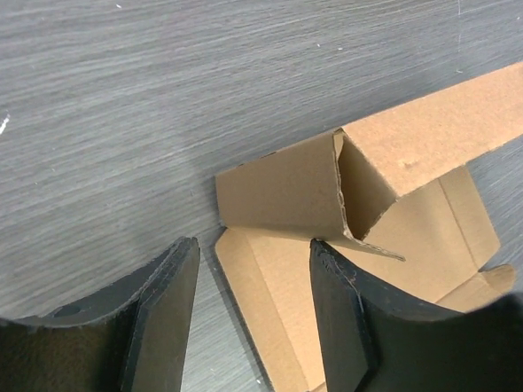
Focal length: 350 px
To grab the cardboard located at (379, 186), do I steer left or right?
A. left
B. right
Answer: B.
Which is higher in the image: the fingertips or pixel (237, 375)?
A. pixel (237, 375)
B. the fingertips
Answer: B.
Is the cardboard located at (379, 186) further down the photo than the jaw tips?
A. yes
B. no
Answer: B.
